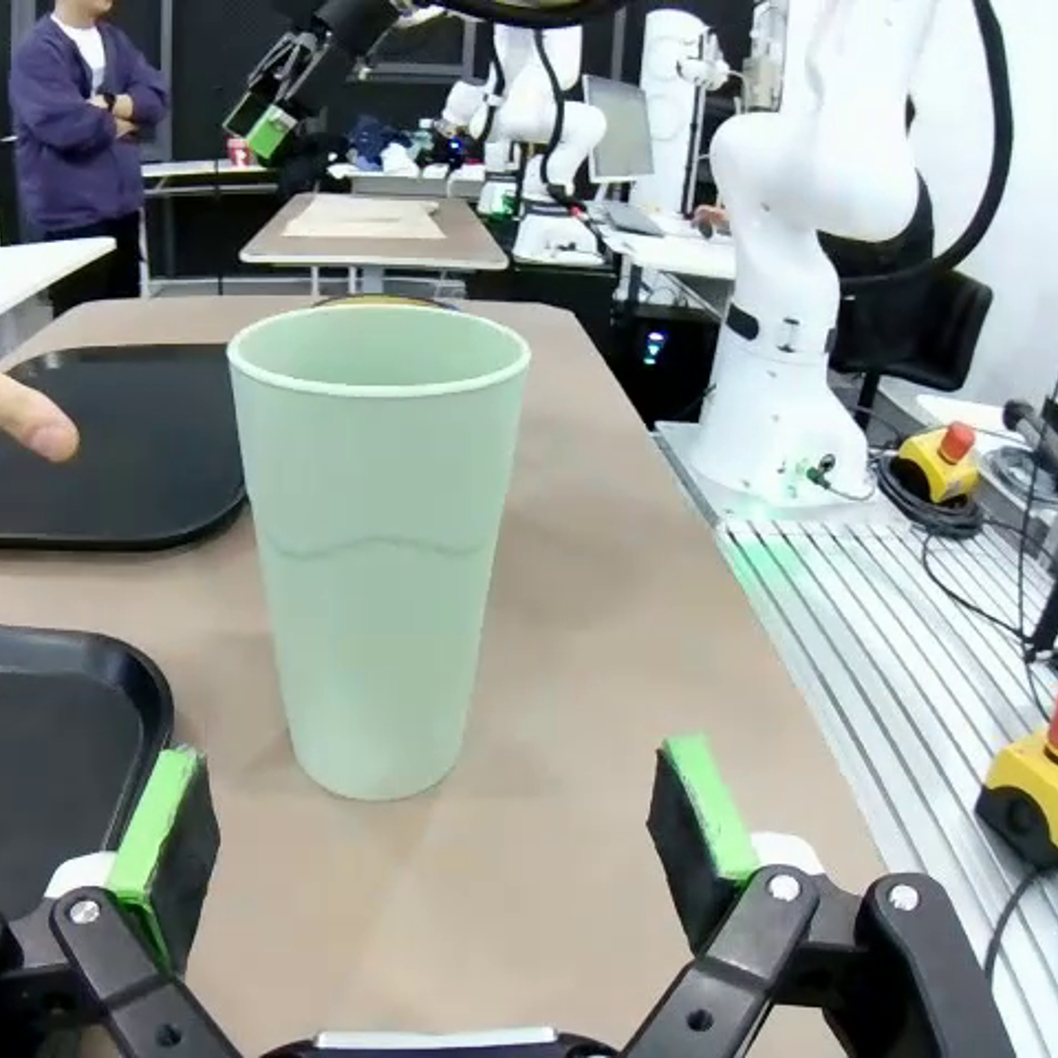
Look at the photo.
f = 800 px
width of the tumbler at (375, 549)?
I'd say 7.4 cm.
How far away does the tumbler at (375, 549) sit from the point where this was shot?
21.5 cm from the camera.
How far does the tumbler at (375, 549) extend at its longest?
I make the tumbler at (375, 549) about 17.0 cm.
